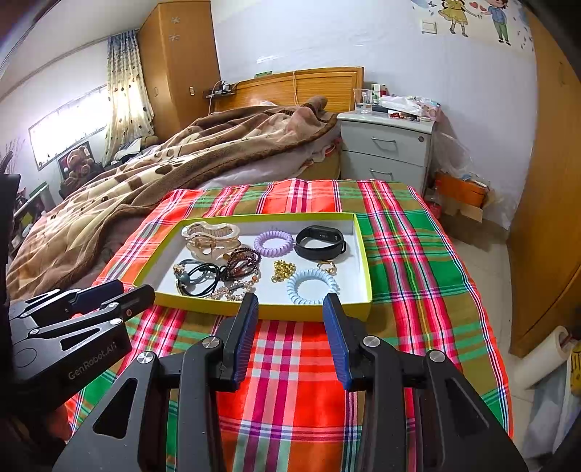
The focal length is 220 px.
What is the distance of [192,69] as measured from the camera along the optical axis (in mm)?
1451

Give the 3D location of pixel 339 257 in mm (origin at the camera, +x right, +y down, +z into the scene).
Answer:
(64, 18, 277)

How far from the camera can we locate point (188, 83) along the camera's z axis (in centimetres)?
150.4

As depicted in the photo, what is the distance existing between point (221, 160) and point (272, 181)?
0.589ft

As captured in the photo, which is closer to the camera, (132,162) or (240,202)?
(240,202)

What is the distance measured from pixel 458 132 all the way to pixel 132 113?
2.943m

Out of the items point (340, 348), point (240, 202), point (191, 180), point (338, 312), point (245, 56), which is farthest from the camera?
point (245, 56)

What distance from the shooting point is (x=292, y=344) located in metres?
0.198

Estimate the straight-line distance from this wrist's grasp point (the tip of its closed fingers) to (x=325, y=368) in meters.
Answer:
0.093

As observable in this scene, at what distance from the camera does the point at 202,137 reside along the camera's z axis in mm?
1072

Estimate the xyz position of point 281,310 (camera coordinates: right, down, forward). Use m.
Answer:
(-0.007, 0.062, 0.201)

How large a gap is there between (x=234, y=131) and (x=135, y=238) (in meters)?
0.893

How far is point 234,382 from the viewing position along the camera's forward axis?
0.211ft

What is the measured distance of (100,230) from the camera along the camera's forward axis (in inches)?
16.54

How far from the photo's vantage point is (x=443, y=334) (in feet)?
0.571

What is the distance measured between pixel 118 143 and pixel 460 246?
3096mm

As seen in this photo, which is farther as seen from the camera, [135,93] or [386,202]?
[135,93]

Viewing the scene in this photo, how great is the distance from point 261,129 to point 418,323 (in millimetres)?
1124

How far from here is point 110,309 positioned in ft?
0.325

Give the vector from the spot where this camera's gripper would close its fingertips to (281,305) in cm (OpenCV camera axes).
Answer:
(-0.7, 1.9, 6.5)

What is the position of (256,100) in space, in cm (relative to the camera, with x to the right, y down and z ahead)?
(-25.1, -113.0, 148.5)

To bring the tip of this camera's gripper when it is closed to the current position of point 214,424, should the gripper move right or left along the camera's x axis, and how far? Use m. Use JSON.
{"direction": "left", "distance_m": 0.022}

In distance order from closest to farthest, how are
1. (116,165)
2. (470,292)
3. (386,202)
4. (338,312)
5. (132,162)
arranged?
1. (338,312)
2. (470,292)
3. (386,202)
4. (132,162)
5. (116,165)

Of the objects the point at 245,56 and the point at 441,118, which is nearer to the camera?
the point at 441,118

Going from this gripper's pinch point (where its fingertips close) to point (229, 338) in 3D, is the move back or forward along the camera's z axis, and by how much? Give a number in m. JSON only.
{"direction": "back", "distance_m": 0.048}

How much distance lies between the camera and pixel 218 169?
24.52 inches

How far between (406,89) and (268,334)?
4.476ft
